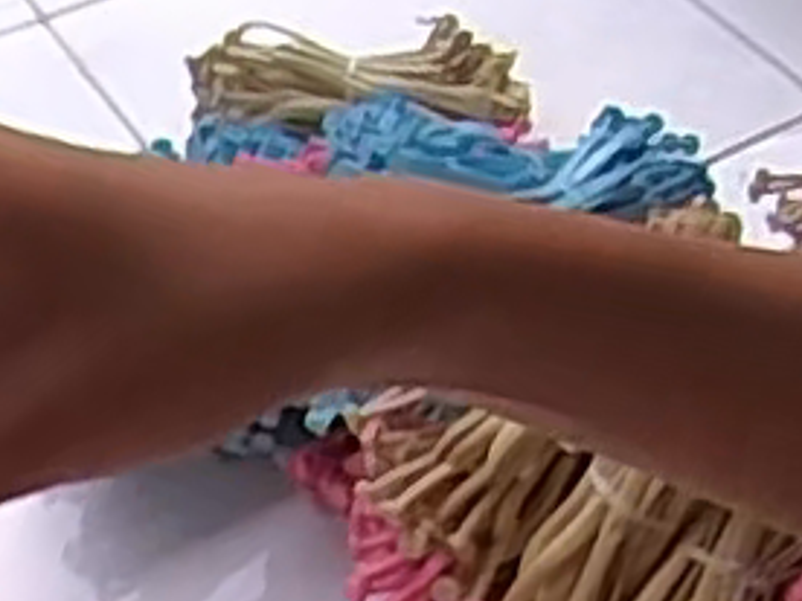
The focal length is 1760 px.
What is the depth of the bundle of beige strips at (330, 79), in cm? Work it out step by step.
Edge pixels: (187, 70), (515, 70)
Real size ≈ 21.0 cm
Size in pixels = 515 - 187 = 328 px
Depth = focal length * real size / size in pixels = 1760 * 21.0 / 328 = 112.7 cm
